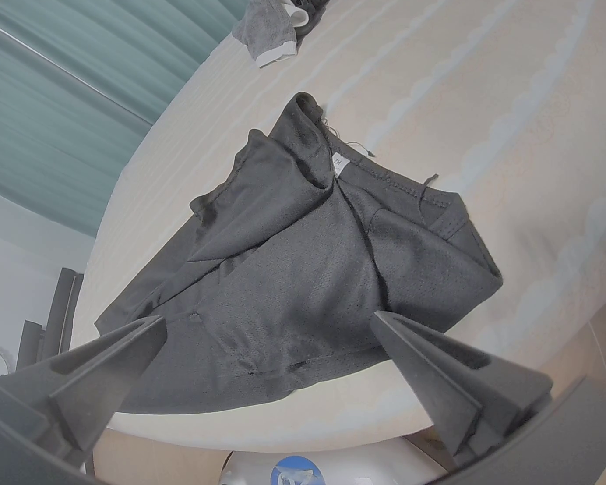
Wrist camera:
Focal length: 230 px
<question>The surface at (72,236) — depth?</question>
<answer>Approximately 167.9 centimeters.</answer>
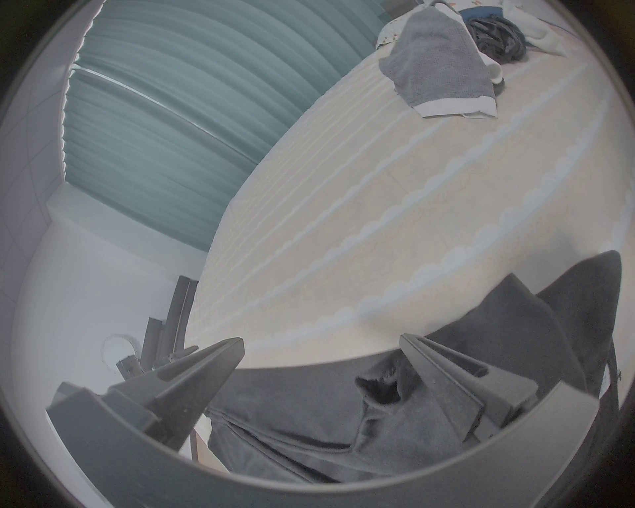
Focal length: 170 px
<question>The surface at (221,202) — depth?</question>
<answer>Approximately 168.7 centimeters.</answer>
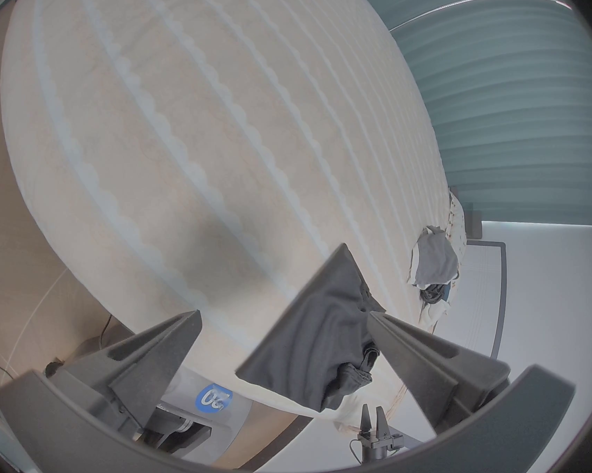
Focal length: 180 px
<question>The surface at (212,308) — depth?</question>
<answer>Approximately 16.0 centimeters.</answer>
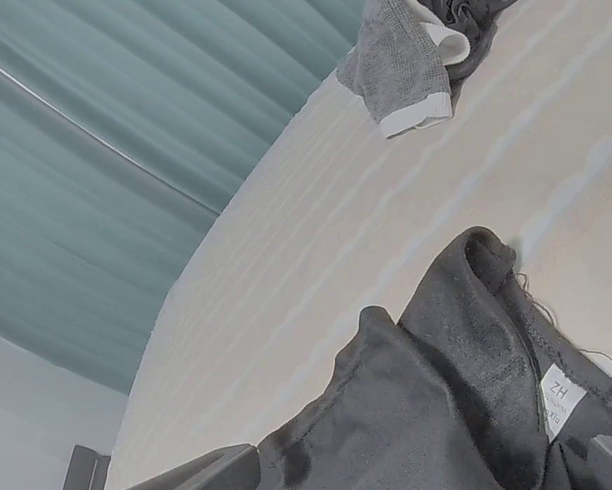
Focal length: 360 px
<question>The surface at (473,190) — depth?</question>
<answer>Approximately 21.6 centimeters.</answer>
